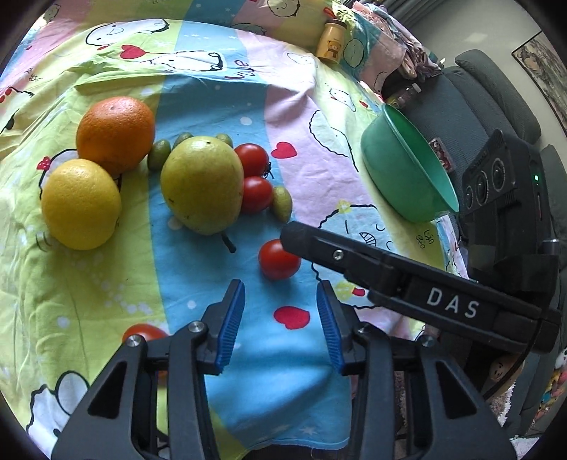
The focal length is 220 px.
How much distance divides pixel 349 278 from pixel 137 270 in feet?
0.404

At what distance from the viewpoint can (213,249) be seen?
0.142 m

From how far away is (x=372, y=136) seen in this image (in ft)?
0.838

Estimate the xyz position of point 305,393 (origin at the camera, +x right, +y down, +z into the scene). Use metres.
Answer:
(0.012, 0.093, 0.099)

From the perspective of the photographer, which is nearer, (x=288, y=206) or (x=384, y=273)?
(x=384, y=273)

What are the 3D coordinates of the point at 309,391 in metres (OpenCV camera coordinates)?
(0.014, 0.093, 0.101)

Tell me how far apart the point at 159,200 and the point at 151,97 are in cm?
10.3

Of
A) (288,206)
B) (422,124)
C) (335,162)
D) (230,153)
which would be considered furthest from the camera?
(422,124)

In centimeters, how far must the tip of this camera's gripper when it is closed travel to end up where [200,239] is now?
6.5

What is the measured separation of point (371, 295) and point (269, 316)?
3.53 inches

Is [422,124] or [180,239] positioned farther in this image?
[422,124]

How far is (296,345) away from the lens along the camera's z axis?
0.113 metres

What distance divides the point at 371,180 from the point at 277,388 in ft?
0.888

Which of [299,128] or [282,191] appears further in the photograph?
[299,128]

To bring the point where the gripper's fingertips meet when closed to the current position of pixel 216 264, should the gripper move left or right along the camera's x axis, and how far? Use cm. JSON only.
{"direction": "left", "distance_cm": 4.5}

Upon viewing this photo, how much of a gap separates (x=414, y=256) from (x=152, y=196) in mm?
312

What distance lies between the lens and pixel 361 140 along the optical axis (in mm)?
288

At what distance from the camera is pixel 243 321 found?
0.131 meters

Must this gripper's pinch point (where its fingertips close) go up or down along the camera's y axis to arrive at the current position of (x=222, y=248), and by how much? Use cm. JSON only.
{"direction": "up", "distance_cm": 2.3}

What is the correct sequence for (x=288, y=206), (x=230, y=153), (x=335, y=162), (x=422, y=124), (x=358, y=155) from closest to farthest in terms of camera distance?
(x=230, y=153) → (x=288, y=206) → (x=335, y=162) → (x=358, y=155) → (x=422, y=124)

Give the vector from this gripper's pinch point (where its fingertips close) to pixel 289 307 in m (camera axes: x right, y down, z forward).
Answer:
(0.004, 0.020, 0.020)

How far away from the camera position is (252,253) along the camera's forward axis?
15.5cm

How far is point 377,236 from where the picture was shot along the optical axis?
18.9 cm

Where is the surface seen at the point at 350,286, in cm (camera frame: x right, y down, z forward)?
(5.6, 4.7, 17.5)

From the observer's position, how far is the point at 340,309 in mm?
90

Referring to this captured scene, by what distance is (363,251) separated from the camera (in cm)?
8.8

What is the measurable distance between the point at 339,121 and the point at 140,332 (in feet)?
1.125
